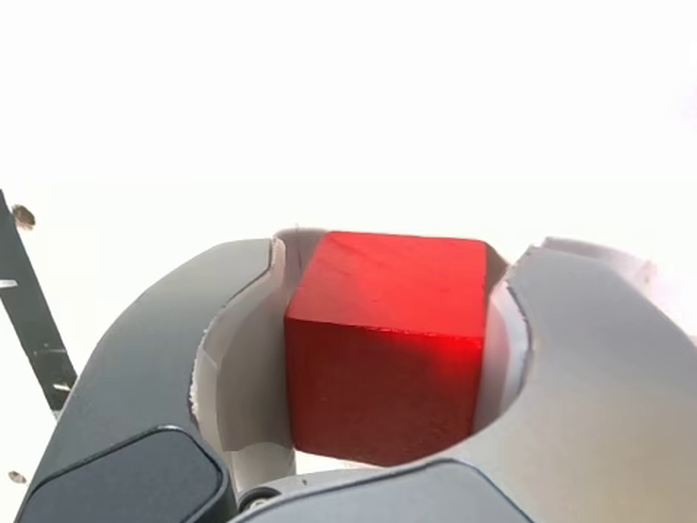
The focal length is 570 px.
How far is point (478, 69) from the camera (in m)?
0.119
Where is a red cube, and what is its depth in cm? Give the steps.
Position in the image: (384, 314)
Endpoints: (286, 344), (480, 355)
Size in pixels = sqrt((480 - 286)^2 + (355 - 344)^2) = 194 px
True size: about 3.8 cm
Distance from the camera = focal length * true size / size in pixels = 570 * 3.8 / 194 = 11.2 cm
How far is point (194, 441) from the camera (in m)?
0.073
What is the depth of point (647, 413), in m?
0.066
